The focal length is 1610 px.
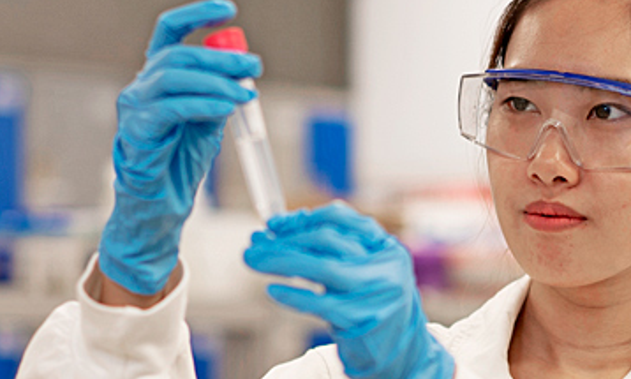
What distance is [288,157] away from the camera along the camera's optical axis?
292 inches

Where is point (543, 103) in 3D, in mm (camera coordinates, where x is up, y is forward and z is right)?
(78, 1447, 206)

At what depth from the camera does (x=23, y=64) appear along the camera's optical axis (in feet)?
22.1

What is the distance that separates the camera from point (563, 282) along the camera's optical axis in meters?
1.44

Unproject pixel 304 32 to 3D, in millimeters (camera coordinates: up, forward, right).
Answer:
(792, 8215, -56)

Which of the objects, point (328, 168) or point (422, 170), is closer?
point (422, 170)

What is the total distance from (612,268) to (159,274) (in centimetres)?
42

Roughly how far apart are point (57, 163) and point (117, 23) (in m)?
1.04

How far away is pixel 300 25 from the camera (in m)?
8.21

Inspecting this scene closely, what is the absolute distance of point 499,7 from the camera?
4.93 meters

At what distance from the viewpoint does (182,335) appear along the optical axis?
133cm

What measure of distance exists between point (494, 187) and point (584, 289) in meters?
0.16

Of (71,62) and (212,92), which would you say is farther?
(71,62)

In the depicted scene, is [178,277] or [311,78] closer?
[178,277]

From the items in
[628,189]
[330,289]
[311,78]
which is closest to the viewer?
[330,289]

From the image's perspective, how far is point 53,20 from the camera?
730 cm

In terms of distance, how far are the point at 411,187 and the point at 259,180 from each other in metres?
4.01

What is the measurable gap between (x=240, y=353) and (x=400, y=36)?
1.69 m

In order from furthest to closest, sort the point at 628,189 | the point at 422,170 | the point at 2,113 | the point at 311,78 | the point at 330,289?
the point at 311,78, the point at 2,113, the point at 422,170, the point at 628,189, the point at 330,289

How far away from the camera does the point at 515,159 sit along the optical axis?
1441mm

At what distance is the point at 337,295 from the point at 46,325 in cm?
30

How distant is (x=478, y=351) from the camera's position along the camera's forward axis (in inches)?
62.2

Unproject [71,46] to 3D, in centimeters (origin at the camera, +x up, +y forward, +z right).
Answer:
(64, 735, -109)
